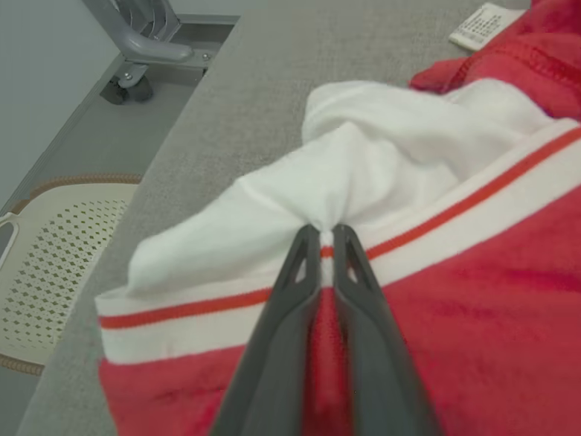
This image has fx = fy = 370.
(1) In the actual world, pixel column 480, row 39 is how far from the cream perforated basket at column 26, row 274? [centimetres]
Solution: 56.4
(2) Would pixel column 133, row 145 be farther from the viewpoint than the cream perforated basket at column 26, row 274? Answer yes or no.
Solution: yes
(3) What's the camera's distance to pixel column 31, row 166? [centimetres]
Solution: 64.2
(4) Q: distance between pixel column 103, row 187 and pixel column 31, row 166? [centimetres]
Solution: 20.7
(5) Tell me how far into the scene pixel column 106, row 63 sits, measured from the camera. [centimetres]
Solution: 73.0
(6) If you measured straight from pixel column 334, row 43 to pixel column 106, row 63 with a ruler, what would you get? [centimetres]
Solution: 68.0
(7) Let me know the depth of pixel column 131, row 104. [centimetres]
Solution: 86.4
